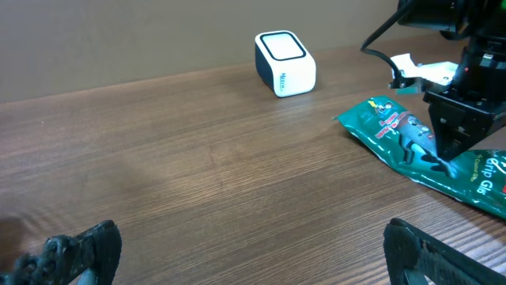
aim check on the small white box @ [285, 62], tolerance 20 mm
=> nope
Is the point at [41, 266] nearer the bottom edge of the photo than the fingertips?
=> yep
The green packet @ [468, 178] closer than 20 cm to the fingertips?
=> nope
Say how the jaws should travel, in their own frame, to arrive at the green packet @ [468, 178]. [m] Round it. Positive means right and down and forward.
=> [0.25, 0.09, 0.17]
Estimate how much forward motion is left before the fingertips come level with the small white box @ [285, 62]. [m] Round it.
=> 0.41
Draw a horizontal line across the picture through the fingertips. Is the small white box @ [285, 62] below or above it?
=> above
